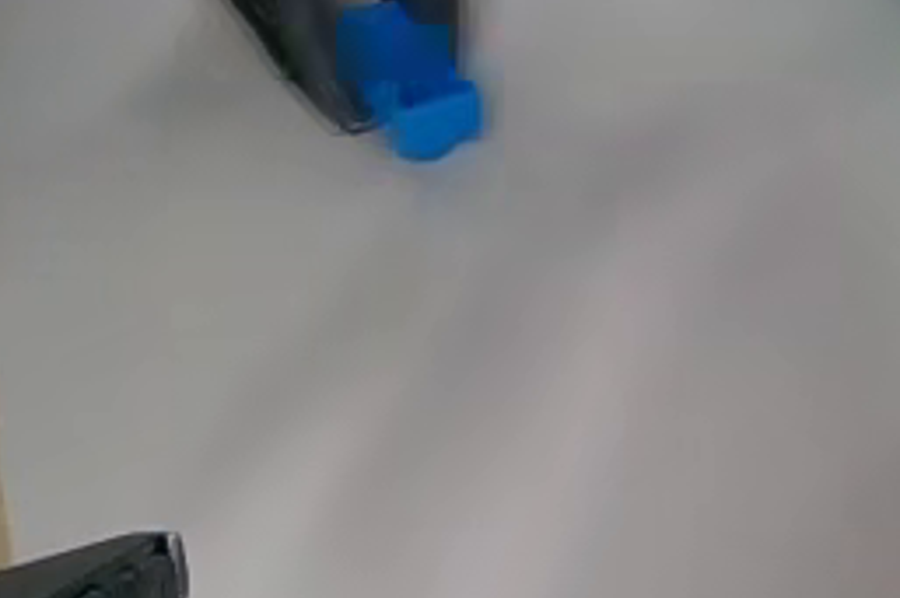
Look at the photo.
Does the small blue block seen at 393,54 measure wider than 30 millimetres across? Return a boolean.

False

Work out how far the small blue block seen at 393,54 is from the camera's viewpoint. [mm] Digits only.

235

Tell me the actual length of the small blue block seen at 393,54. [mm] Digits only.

28

